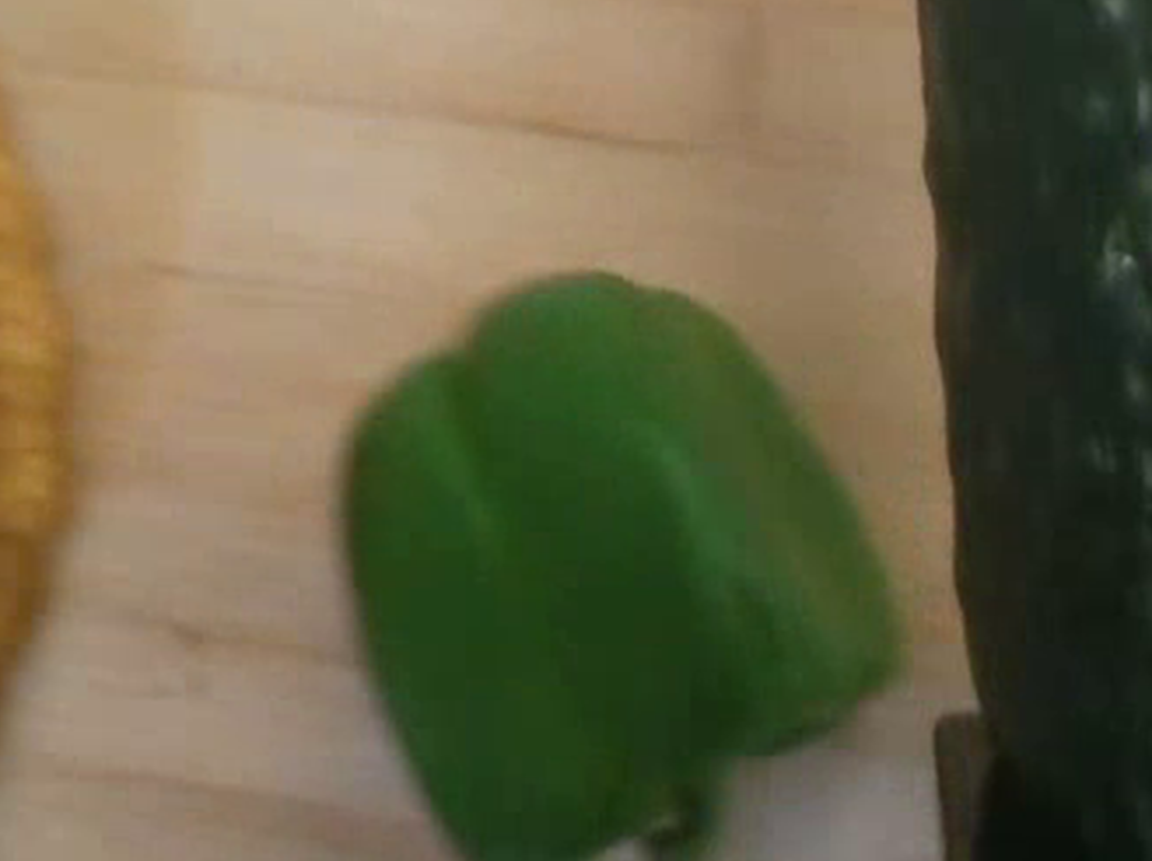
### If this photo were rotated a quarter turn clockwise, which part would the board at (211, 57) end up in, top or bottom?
top

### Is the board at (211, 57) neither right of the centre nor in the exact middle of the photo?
yes

